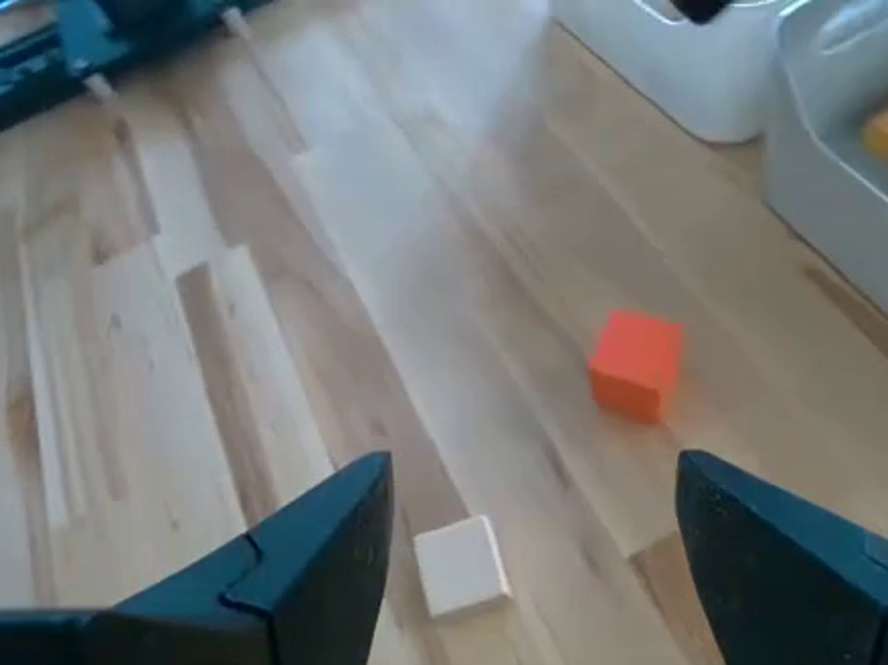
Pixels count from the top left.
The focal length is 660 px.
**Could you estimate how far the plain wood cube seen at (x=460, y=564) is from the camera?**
about 243 mm

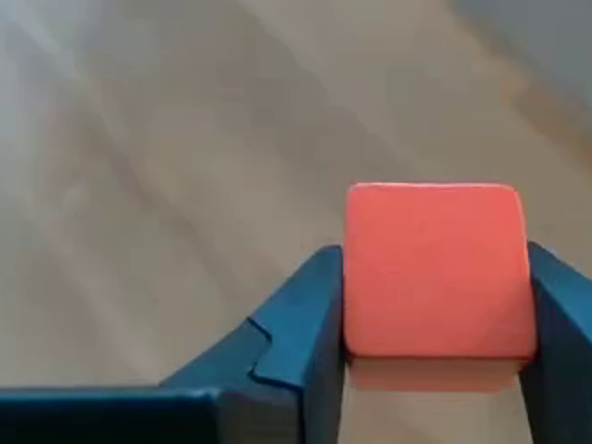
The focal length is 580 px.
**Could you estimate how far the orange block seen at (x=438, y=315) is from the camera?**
about 87 mm

